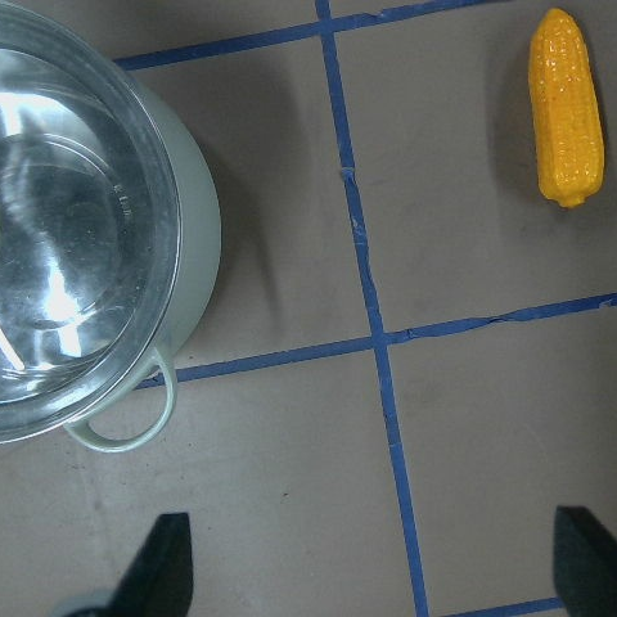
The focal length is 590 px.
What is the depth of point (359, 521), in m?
0.469
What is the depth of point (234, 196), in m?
0.445
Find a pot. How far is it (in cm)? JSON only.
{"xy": [37, 220], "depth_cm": 41.1}
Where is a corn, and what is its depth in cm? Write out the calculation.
Pixel: (564, 109)
Edge pixels: (531, 111), (597, 105)
Span in pixels = sqrt((597 - 531)^2 + (111 - 105)^2) = 66 px
Physical span: about 4.3 cm
Distance from the camera = focal length * physical span / span in pixels = 590 * 4.3 / 66 = 38.4 cm
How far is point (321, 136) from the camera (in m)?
0.441
